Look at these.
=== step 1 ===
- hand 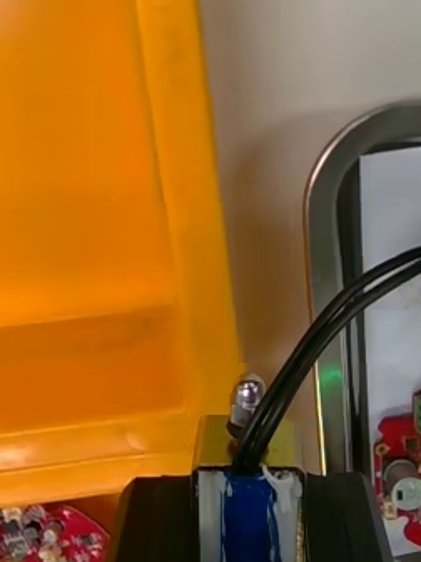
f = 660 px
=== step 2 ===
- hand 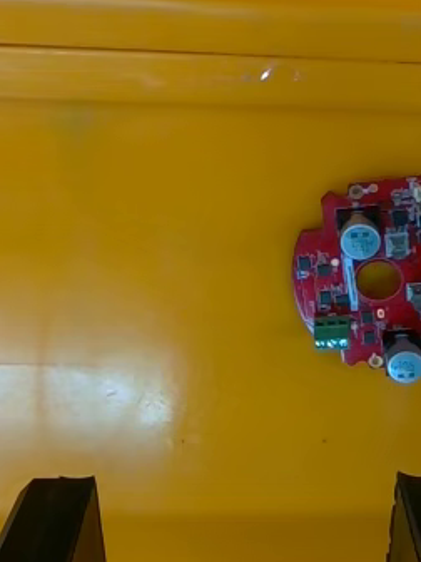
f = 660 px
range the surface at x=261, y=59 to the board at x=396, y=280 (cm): 14
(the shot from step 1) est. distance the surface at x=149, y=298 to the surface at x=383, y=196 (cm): 11
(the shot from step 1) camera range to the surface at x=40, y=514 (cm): 31
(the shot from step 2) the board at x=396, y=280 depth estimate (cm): 29
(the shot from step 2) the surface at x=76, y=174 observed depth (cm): 27
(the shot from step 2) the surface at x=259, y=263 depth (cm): 29
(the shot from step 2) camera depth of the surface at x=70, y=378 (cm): 32
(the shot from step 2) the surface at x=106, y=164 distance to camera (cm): 27
